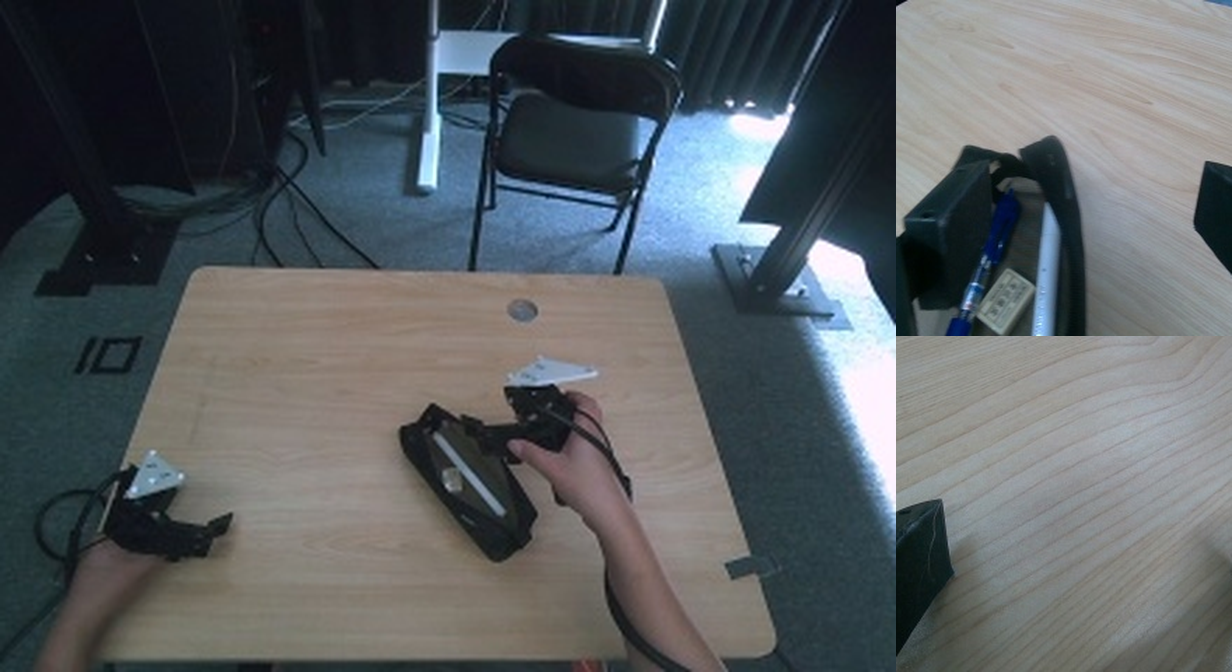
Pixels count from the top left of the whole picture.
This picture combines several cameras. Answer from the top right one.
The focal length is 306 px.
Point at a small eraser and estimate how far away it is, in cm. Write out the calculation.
Pixel: (1004, 299)
Edge pixels: (990, 291), (1021, 313)
Span in pixels = √((1021 − 990)² + (313 − 291)²) = 38 px
Actual span ≈ 2.3 cm
Depth = focal length × actual span ÷ span in pixels = 306 × 2.3 ÷ 38 = 18.5 cm
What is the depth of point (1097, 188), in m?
0.231
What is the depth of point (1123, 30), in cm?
34.9
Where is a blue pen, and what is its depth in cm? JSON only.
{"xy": [991, 262], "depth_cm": 19.5}
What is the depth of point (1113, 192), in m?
0.228
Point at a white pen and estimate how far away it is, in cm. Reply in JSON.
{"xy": [1047, 272], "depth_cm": 18.8}
